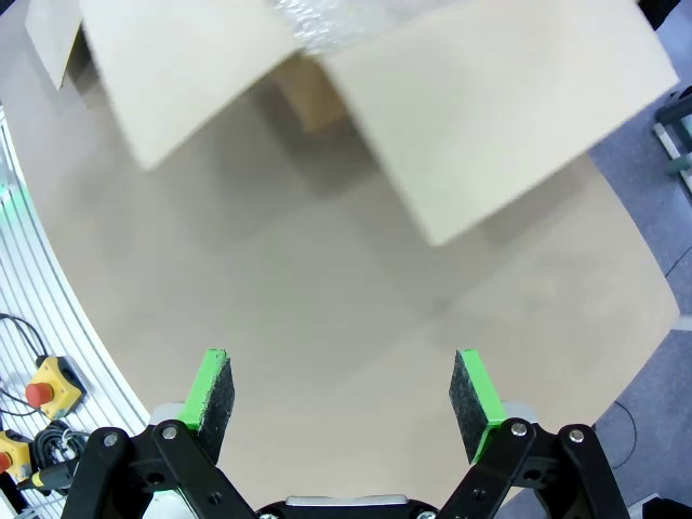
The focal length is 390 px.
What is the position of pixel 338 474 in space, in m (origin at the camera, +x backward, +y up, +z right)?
(-0.384, -0.223, -0.008)

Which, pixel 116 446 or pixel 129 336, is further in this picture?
pixel 129 336

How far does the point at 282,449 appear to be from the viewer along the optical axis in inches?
15.22

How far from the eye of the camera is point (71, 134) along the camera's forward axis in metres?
0.418

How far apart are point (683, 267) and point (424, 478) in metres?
1.660

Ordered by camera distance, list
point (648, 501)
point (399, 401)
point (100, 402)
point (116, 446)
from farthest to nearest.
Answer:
point (648, 501) > point (100, 402) > point (399, 401) > point (116, 446)

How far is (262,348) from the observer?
395 millimetres

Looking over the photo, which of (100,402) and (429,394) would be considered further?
(100,402)

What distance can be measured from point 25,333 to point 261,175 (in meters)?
0.560

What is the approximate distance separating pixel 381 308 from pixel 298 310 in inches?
3.30

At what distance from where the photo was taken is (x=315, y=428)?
0.388 meters

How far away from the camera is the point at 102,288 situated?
15.82 inches

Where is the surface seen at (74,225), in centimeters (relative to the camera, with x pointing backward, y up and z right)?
(-40.8, 5.3, -34.4)

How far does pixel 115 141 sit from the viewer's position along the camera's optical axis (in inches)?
16.35

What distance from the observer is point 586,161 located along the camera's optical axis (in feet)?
1.337

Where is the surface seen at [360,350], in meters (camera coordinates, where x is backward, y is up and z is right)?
(-0.394, -0.085, 0.014)

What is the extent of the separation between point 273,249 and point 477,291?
21.9cm

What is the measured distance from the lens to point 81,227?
0.408 metres

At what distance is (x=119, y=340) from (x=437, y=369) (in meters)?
0.359

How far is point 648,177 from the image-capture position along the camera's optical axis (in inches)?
50.43

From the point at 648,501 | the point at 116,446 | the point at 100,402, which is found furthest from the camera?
the point at 648,501

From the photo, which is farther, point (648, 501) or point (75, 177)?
point (648, 501)

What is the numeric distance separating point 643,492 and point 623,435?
1.294ft
